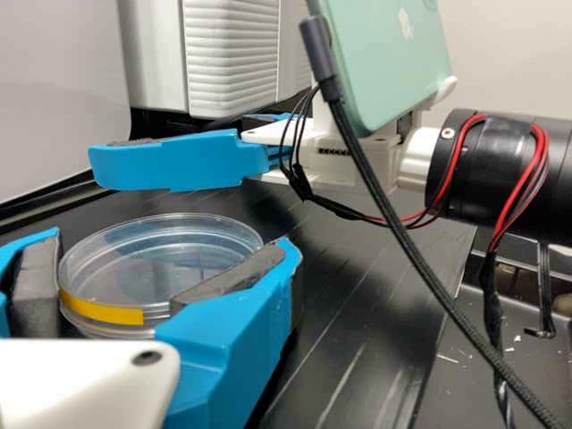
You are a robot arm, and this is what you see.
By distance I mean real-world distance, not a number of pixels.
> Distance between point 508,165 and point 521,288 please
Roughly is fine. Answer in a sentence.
The real-world distance between point 508,165 and point 521,288 is approximately 34 cm.
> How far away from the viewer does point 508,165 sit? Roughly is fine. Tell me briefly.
Point 508,165 is at a depth of 18 cm.
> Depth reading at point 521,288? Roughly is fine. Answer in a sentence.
From the viewpoint of this photo, point 521,288 is 46 cm away.
